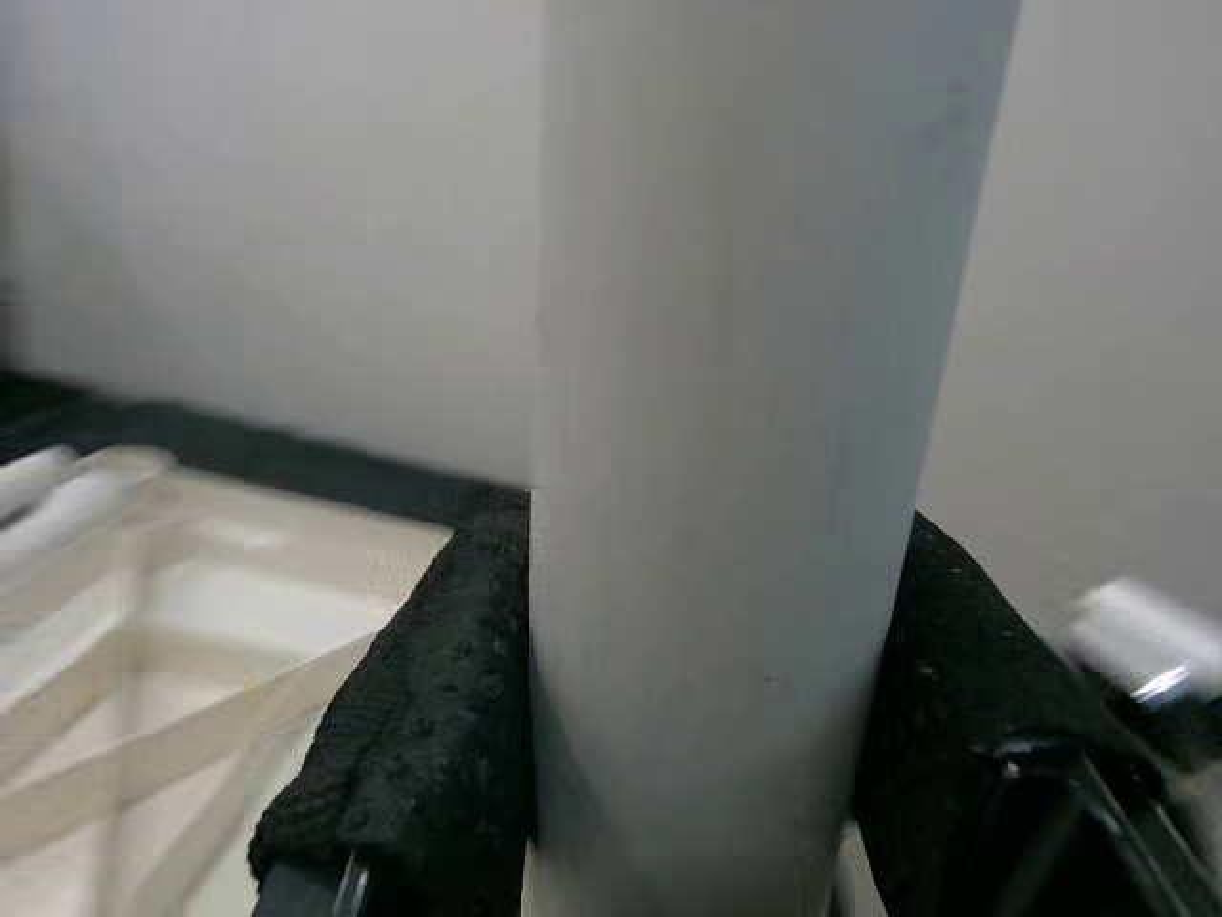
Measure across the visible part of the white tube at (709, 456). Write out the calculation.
Actual size ≈ 3.1 cm
Opposite edges: (536, 452), (920, 462)
Apparent size = √((920 - 536)² + (462 - 452)²) = 384 px
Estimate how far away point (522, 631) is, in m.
0.067
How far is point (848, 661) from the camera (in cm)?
6.3
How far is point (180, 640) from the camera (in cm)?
44.3
